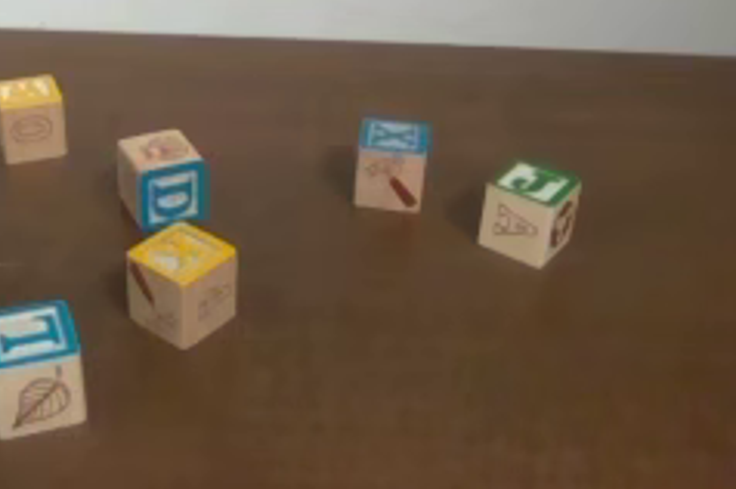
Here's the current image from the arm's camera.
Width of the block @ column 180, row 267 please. about 4.0 cm
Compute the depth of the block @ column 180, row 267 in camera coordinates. about 36.4 cm
